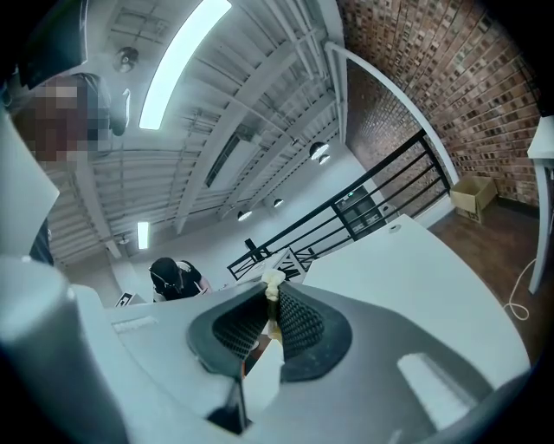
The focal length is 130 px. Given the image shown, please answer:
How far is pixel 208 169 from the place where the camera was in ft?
6.701

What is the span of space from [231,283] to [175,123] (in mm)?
4190

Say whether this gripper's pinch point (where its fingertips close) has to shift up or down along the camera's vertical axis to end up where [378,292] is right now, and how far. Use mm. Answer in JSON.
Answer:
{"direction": "down", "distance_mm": 151}

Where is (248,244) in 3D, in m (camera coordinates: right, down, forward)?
(-0.835, 0.751, 3.798)

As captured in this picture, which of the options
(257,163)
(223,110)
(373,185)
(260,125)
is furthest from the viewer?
(373,185)

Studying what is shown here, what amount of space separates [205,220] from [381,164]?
475.4 cm

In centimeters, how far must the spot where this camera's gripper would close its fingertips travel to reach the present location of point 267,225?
515.7

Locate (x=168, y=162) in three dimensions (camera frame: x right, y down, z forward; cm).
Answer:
(-172.7, -89.3, 164.0)

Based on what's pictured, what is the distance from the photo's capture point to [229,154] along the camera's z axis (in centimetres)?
207.4

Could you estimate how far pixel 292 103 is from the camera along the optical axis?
203.8 centimetres

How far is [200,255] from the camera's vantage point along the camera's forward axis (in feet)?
11.860

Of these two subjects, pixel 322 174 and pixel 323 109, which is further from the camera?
pixel 322 174

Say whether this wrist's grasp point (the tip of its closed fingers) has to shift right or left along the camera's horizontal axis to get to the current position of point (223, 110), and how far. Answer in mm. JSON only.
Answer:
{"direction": "left", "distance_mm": 761}

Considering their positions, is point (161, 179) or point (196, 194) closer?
point (161, 179)

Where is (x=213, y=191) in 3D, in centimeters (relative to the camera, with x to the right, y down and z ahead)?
(-172.8, -74.8, 332.1)

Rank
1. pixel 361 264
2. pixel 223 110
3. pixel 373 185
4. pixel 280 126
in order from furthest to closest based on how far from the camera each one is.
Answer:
1. pixel 373 185
2. pixel 280 126
3. pixel 223 110
4. pixel 361 264

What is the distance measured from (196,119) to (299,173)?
4.076 metres

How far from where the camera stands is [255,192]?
5.107m

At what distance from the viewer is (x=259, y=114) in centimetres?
154.5

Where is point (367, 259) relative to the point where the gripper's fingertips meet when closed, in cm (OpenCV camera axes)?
(36.1, 10.7, 33.7)

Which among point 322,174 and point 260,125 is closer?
point 260,125

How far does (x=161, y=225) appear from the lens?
2.839m

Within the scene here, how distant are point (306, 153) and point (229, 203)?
10.386 ft

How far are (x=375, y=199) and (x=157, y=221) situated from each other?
7188 mm

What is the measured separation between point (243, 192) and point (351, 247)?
3.678 metres

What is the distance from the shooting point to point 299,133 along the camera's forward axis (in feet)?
8.987

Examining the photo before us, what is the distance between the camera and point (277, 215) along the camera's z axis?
5.384 m
